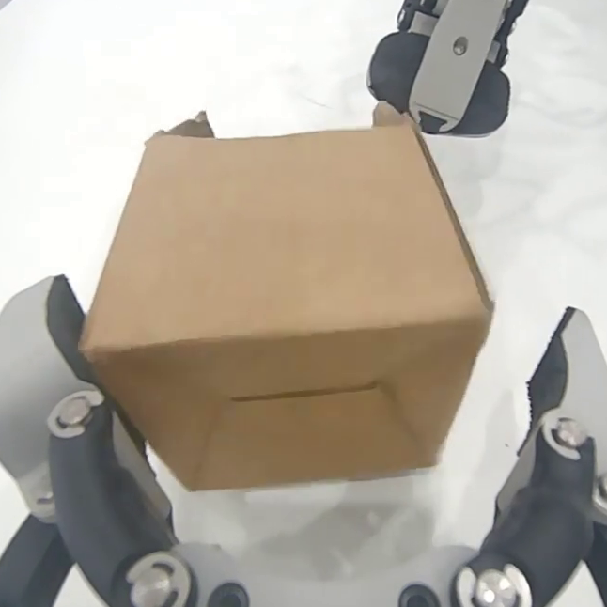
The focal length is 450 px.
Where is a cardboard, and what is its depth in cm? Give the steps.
Position in the image: (291, 311)
Edges: (92, 305), (487, 292)
Apparent span = sqrt((487 - 92)**2 + (305 - 292)**2) = 395 px
Physical span ~ 7.6 cm
Depth = focal length * physical span / apparent span = 450 * 7.6 / 395 = 8.7 cm
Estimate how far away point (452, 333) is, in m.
0.086
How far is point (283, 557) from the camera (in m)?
0.141
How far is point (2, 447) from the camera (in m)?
0.076
